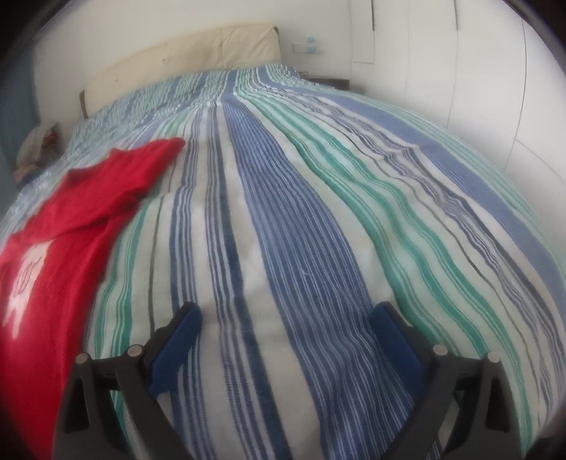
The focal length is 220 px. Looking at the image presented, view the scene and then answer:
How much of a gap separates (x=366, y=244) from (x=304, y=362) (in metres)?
0.079

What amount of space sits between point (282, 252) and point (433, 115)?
124.4 cm

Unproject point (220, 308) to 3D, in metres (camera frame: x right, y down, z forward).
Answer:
(-0.032, 0.033, 0.105)

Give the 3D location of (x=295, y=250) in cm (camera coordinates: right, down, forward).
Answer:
(0.7, 0.3, 12.9)

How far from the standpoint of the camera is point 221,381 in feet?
0.257

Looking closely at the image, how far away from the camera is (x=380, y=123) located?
263 millimetres

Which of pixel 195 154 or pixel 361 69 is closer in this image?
pixel 195 154

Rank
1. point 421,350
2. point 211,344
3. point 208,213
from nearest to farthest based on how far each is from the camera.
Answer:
point 421,350 → point 211,344 → point 208,213

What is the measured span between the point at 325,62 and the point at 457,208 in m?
1.894

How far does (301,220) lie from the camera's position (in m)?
0.147

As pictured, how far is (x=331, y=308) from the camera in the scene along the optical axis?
0.337 ft

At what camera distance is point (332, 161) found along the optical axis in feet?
0.649

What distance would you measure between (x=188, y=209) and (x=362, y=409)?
176 mm

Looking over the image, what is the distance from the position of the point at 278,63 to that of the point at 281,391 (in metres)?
1.691

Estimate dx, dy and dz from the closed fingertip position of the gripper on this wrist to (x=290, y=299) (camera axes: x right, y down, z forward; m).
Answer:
(0.002, -0.009, -0.022)

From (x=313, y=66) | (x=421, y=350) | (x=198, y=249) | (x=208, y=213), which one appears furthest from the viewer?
(x=313, y=66)

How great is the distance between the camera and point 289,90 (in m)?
0.525

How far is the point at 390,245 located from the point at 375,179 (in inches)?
3.02

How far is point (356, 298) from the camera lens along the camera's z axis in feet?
0.345

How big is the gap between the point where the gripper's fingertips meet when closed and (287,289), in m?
0.023

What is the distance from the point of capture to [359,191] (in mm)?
165

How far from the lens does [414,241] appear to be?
12.8 cm

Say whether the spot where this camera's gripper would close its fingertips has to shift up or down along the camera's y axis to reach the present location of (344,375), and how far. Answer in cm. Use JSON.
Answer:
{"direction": "down", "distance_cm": 2.0}

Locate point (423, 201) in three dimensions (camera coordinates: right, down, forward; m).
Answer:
(0.114, -0.035, 0.152)

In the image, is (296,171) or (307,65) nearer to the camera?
(296,171)

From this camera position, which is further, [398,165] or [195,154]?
[195,154]

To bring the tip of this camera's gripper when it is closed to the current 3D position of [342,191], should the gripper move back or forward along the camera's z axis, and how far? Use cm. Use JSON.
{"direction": "forward", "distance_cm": 3.7}
